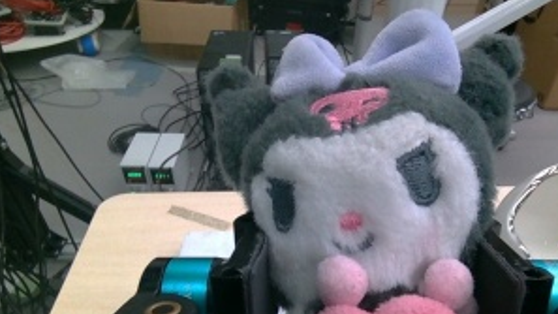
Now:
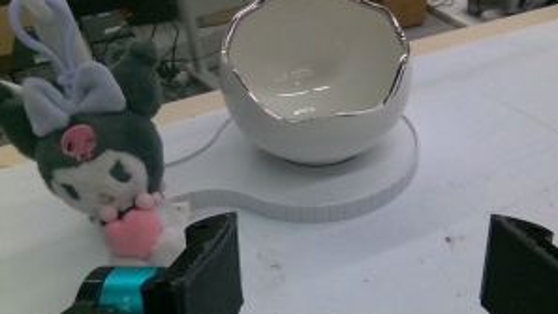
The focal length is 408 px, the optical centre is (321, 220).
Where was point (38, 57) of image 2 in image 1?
[223, 61]
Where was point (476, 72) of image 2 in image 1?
out of view
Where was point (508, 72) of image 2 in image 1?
out of view
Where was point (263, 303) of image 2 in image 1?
out of view
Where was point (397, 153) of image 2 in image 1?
out of view
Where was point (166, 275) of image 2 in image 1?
on the gripper
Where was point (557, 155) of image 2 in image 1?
out of view
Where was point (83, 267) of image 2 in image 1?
out of view
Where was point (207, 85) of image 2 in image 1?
hidden
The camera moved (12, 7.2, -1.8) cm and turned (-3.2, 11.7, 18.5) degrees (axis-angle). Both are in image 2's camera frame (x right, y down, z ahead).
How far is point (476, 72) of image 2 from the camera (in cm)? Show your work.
Match in image 1: out of view, so can't triangulate
Estimated depth: about 44.5 cm
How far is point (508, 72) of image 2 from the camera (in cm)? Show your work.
Match in image 1: out of view, so can't triangulate
Estimated depth: about 44.2 cm
